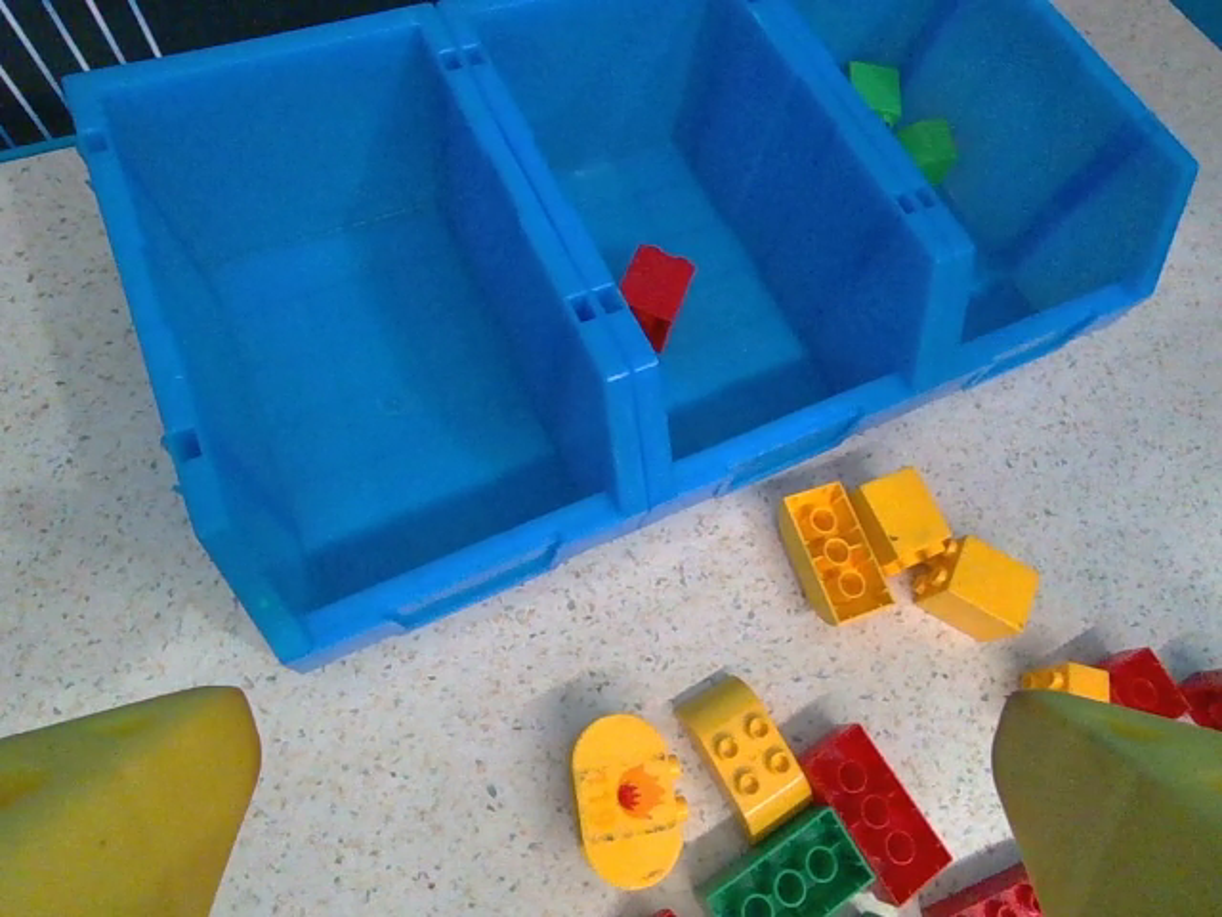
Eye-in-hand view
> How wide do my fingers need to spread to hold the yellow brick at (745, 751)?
roughly 3.3 cm
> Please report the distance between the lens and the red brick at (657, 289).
roughly 37.7 cm
